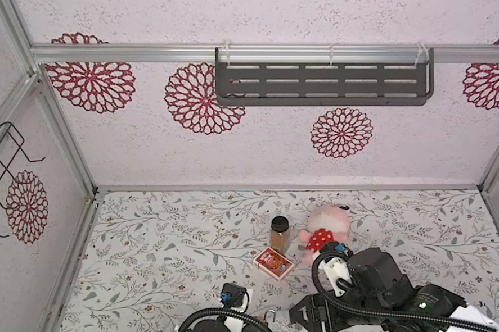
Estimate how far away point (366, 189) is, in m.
1.255
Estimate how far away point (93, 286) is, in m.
1.021
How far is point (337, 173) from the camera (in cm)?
126.1
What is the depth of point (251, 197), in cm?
122.3
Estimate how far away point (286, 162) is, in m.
1.225
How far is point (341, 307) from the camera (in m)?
0.585
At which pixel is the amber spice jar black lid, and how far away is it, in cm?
(279, 231), 102.3 cm
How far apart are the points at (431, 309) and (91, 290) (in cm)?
79.8
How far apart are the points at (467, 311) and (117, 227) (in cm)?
91.2
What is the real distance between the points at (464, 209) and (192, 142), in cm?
79.0
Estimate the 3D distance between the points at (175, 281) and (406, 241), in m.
0.614
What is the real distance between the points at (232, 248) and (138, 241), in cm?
25.3
